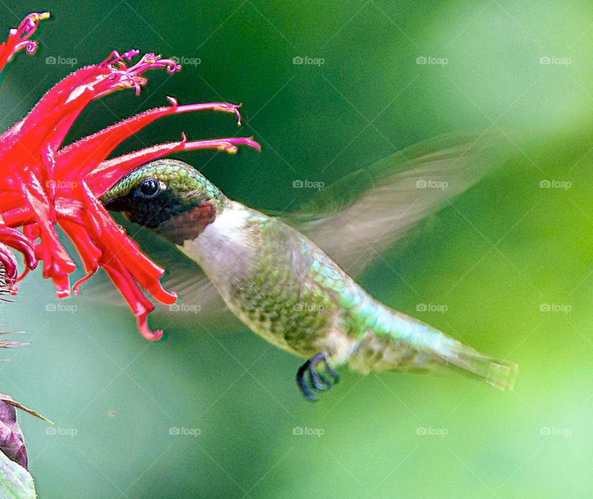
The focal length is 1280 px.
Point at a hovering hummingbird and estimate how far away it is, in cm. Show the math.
Location: (309, 273)
Edge pixels: (105, 205), (516, 365)
Size in pixels = √((516 - 105)² + (365 - 205)²) = 441 px
True size ≈ 7.2 cm
Depth = focal length · true size / size in pixels = 1280 · 7.2 / 441 = 20.9 cm
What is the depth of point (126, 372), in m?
0.272
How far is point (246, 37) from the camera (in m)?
0.261
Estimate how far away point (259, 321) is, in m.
0.210
